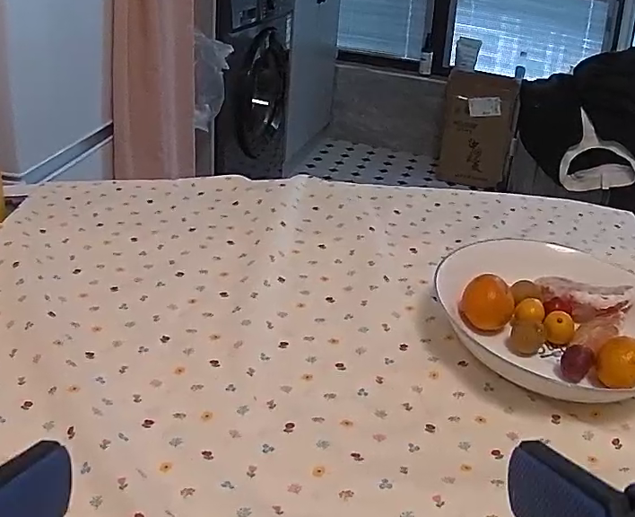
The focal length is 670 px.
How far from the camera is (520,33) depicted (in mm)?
2803

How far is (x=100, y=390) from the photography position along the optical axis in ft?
1.345

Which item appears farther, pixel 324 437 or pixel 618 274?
pixel 618 274

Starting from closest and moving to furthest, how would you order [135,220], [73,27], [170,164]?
1. [135,220]
2. [73,27]
3. [170,164]

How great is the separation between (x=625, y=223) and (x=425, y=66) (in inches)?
92.21

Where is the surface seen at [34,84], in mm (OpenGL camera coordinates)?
(-494, 310, -1071)

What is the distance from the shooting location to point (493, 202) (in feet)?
2.443

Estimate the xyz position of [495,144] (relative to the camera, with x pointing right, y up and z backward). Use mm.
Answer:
(719, 461, -2606)

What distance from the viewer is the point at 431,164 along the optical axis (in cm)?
290.2

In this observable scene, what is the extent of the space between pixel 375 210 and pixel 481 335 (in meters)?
0.234

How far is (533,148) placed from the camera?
1.380 metres

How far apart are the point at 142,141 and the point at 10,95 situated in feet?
1.388

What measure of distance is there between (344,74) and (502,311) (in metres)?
2.652

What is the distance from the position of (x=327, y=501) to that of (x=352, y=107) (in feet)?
9.265

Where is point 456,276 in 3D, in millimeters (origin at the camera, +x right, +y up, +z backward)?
(111, -13, -522)

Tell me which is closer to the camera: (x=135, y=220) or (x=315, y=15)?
(x=135, y=220)

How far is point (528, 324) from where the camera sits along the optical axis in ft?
1.560

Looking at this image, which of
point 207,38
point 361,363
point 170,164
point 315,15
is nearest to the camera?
point 361,363

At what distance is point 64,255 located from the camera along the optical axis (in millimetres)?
558

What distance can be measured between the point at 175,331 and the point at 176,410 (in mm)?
85

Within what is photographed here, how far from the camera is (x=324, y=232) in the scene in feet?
2.084

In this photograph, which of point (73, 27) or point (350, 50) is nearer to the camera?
point (73, 27)

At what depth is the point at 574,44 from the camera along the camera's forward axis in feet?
8.990
